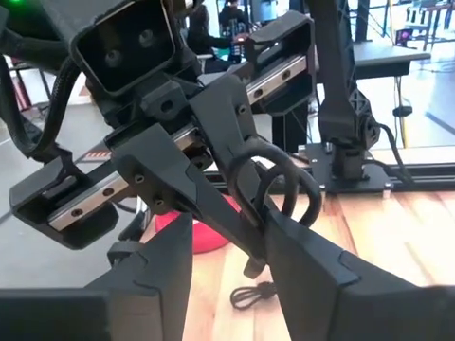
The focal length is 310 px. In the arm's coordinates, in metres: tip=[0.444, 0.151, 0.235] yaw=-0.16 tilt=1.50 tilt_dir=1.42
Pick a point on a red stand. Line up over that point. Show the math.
Red stand: at (209, 241)
Spot straight below the gripper: below the image
Error right in the image ≈ -0.032 m
Error up in the image ≈ 0.288 m
Image right, in the arm's axes = (cos(yaw), sin(yaw)) = (cos(-0.16), sin(-0.16)) = (0.987, -0.159)
Image up, in the arm's axes = (-sin(yaw), cos(yaw)) = (0.159, 0.987)
Move = error right × image right + error up × image up = -0.032 × (0.987, -0.159) + 0.288 × (0.159, 0.987) = (0.014, 0.289) m
Goal = tip + move = (0.444, 0.151) + (0.014, 0.289) = (0.458, 0.440) m
Length of the move = √(0.014² + 0.289²) = 0.289 m
Already lined up (within 0.02 m)? 0.289 ≥ 0.02, so no
